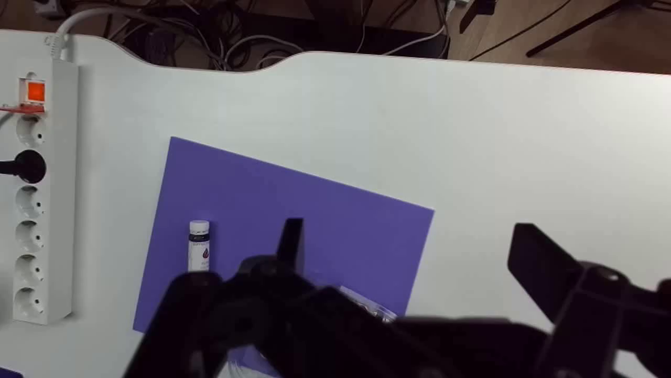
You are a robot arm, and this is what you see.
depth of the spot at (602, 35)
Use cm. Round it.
Approximately 114 centimetres
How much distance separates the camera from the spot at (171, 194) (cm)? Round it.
Approximately 48 centimetres
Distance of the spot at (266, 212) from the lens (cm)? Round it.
Approximately 46 centimetres
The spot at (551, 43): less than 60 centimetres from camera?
No
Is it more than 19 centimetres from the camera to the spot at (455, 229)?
Yes
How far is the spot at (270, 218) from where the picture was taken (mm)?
Approximately 465 millimetres
